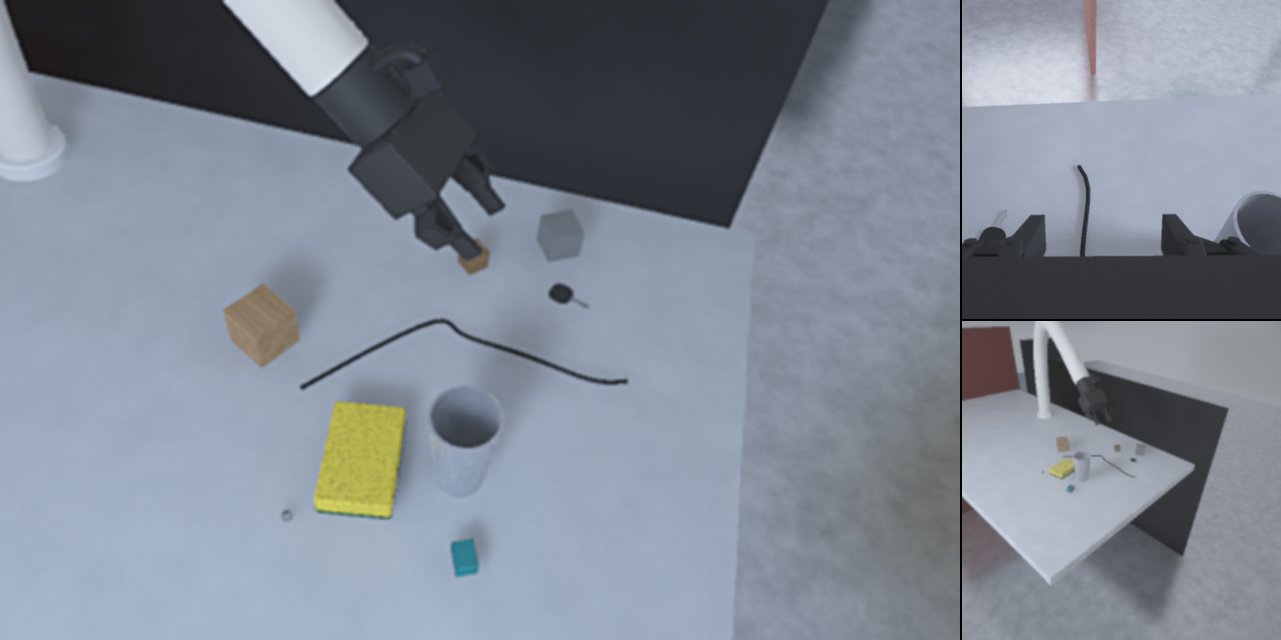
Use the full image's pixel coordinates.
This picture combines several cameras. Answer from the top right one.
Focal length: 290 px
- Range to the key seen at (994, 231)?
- The depth is 12.6 in.
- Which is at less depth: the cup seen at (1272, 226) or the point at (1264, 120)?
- the cup seen at (1272, 226)
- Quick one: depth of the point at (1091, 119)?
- 17.1 in from the camera.
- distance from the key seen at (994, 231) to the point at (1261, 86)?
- Close to 73.7 in.
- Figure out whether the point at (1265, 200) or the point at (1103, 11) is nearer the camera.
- The point at (1265, 200) sits closer.
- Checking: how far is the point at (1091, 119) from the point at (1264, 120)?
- Approximately 10.6 in.
